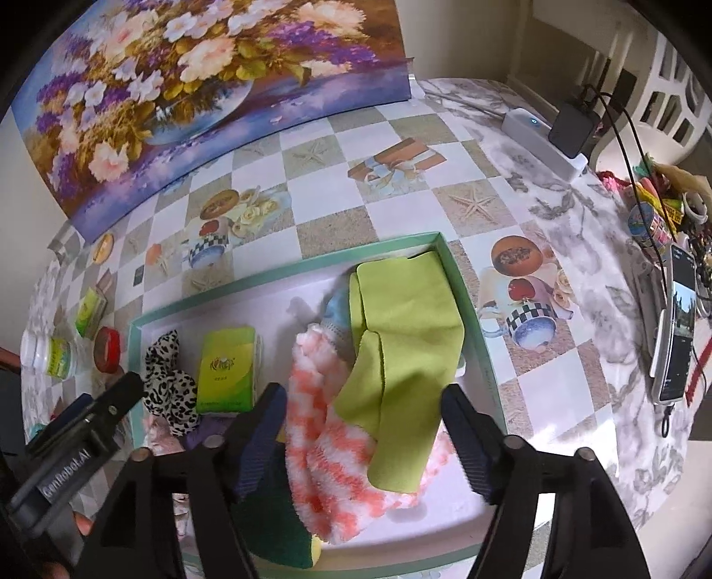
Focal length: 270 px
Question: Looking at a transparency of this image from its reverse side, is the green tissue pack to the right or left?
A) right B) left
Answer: A) right

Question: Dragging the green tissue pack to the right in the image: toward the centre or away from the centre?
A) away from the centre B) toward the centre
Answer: B) toward the centre

